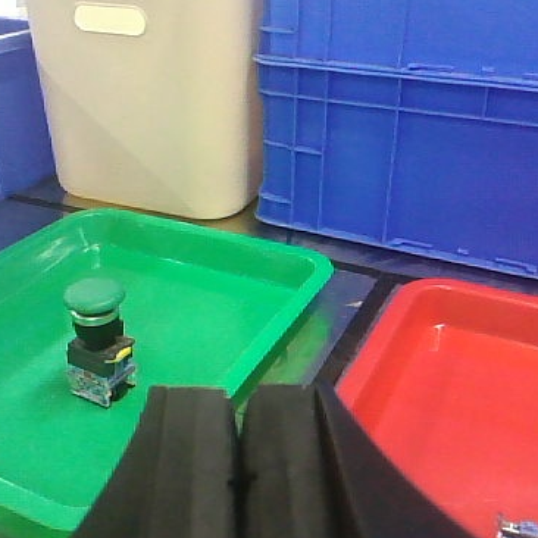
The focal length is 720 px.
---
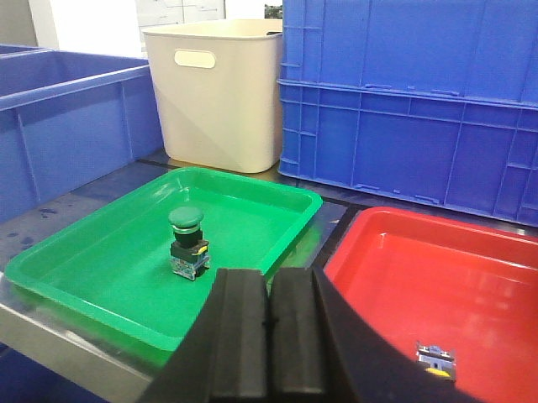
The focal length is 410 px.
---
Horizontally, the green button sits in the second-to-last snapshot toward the left.
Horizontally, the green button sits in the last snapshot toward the left.
